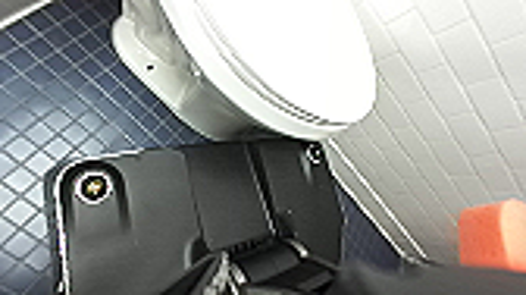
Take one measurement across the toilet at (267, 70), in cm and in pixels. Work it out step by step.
True size ≈ 66.2 cm
Edges: (133, 70), (374, 70)
Size in the image = 374 − 133 = 241 px
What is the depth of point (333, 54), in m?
0.615
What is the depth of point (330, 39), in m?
0.618
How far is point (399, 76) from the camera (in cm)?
74.8
